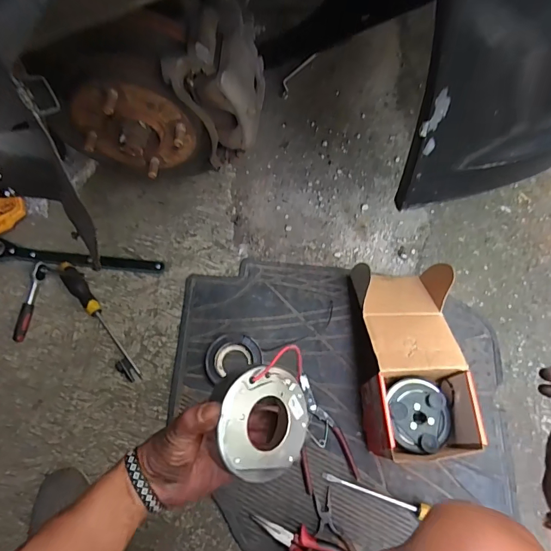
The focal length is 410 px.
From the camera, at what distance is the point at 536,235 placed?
82.0 centimetres

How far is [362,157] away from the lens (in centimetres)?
87.4

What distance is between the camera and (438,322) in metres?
0.680

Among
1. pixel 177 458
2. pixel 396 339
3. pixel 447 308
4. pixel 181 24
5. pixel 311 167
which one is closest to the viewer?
pixel 177 458

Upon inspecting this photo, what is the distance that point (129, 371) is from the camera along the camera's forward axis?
71.1cm

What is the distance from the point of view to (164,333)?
740mm

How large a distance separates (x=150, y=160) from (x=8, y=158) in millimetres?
220

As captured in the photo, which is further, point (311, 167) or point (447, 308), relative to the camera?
point (311, 167)

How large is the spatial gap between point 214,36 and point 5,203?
1.940 feet

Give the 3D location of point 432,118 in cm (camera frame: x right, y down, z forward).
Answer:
(14.9, -14.9, 39.1)

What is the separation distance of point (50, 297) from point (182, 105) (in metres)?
0.490

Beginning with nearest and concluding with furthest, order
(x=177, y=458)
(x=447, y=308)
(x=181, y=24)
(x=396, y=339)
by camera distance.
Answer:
(x=177, y=458) < (x=181, y=24) < (x=396, y=339) < (x=447, y=308)

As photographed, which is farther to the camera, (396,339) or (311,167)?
(311,167)

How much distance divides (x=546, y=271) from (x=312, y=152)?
52.1 cm

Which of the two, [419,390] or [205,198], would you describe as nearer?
[419,390]

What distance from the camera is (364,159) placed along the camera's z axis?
2.862 ft

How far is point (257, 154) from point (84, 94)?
1.542ft

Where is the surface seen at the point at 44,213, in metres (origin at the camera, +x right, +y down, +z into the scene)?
(-0.454, -0.122, 0.806)

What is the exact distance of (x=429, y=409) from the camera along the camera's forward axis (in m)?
0.656

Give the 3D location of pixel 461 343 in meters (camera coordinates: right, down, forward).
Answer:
(0.337, 0.124, 0.744)

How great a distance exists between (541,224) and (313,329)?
51.3 cm

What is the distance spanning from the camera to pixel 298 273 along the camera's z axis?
0.786m

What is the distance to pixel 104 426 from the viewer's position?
26.90 inches
